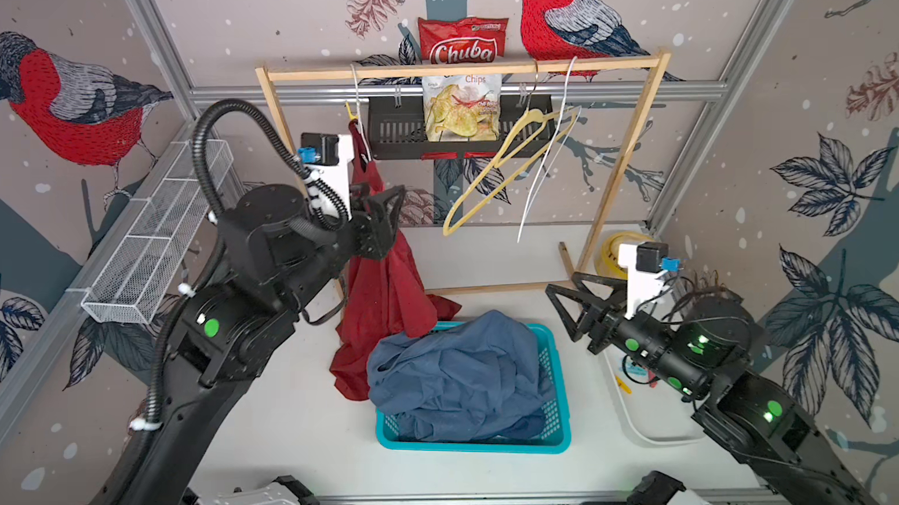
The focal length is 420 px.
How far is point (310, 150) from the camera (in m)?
0.418
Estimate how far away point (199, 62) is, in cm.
90.7
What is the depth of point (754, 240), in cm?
89.8
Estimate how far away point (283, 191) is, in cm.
37.7
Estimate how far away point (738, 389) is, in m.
0.460
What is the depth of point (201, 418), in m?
0.366
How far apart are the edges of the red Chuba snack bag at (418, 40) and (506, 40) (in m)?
0.180
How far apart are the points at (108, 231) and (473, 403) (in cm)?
71.4
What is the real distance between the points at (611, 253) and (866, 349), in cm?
52.7
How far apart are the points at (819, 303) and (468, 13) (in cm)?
85.6
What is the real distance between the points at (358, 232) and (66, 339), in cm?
48.7
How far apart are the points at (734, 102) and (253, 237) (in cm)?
107.9
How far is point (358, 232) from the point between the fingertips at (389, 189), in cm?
10.2
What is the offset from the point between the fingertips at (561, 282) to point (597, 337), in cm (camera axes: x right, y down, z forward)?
2.1, 6.3, -7.9
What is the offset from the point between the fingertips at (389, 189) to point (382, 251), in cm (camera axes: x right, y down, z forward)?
-0.1, 8.2, -7.5
